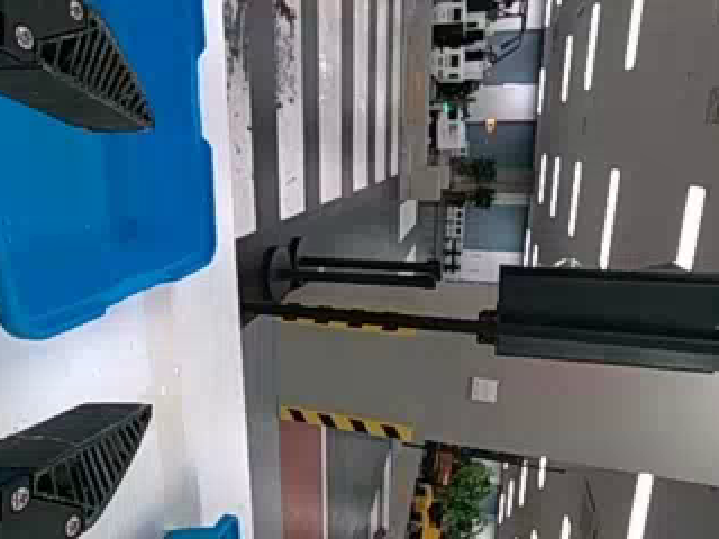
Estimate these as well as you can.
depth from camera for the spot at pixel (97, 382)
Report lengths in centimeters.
43.4 centimeters

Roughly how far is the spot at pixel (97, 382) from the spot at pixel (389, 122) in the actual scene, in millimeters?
5552 millimeters

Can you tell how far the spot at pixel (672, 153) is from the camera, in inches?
171.4 inches

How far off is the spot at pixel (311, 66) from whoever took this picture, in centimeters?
307.2 centimeters

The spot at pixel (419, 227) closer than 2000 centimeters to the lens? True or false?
true

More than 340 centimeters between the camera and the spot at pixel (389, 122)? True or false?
true

